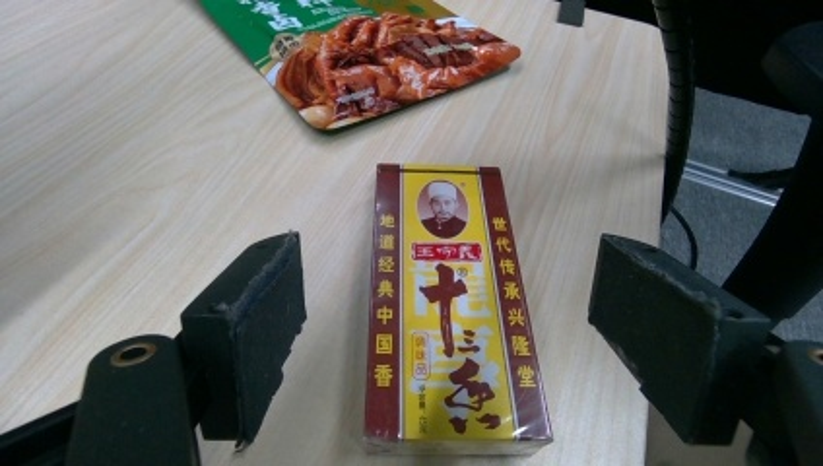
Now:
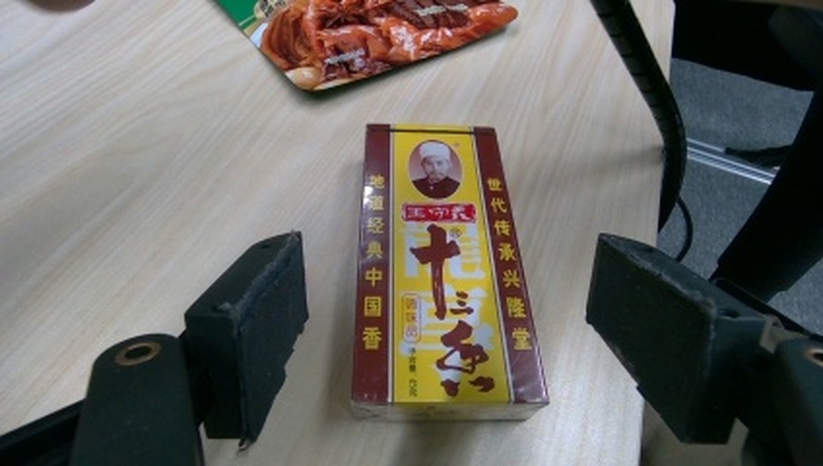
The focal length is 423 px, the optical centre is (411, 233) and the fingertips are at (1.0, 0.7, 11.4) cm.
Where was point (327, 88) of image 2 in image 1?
[338, 127]
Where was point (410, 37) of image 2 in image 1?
[418, 76]
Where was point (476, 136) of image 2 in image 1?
[482, 176]
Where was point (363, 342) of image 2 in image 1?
[375, 380]
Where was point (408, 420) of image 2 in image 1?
[418, 455]
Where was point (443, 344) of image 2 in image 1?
[451, 382]
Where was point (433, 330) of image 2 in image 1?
[442, 367]
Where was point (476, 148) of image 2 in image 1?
[482, 188]
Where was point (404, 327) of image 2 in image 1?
[414, 364]
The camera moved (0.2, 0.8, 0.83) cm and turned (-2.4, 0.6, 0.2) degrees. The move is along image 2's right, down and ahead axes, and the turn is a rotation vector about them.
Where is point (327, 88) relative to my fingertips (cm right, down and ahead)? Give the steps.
In image 1: (338, 127)
Lens distortion: small
Without the rotation = (338, 127) rotated by (2.4, -0.6, -0.2) degrees = (332, 108)
Parallax in y = 108 - 88 = 20 px
Pixels from centre = 108 - 233 = -125 px
Depth = (focal length · move down - pixels from centre · move ahead) / parallax = (423 · 0.8 - (-125) · 0.83) / 20 = (338.4 - (-103.75)) / 20 = 442.15 / 20 = 22.1 cm
Right of the camera = (x - centre x) · depth / focal length = (327 - 411) · 22.1 / 423 = -4.4 cm
Down from the camera = (y - centre y) · depth / focal length = (88 - 233) · 22.1 / 423 = -7.6 cm
From the fingertips = (right, down, depth) - fingertips = (-4.4, -7.6, 22.1) - (1.0, 0.7, 11.4) = (-5.4, -8.3, 10.7) cm
Would the fingertips close on that exact spot? no
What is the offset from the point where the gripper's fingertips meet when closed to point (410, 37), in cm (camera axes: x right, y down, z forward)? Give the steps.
In image 1: (418, 76)
Lens distortion: small
Without the rotation = (418, 76) rotated by (2.4, -0.6, -0.2) degrees = (413, 56)
Parallax in y = 56 - 37 = 19 px
Pixels from centre = 56 - 233 = -177 px
Depth = (focal length · move down - pixels from centre · move ahead) / parallax = (423 · 0.8 - (-177) · 0.83) / 19 = (338.4 - (-146.91)) / 19 = 485.31 / 19 = 25.5 cm
Right of the camera = (x - centre x) · depth / focal length = (410 - 411) · 25.5 / 423 = -0.1 cm
Down from the camera = (y - centre y) · depth / focal length = (37 - 233) · 25.5 / 423 = -11.8 cm
From the fingertips = (right, down, depth) - fingertips = (-0.1, -11.8, 25.5) - (1.0, 0.7, 11.4) = (-1.1, -12.5, 14.1) cm
Would the fingertips close on that exact spot? no
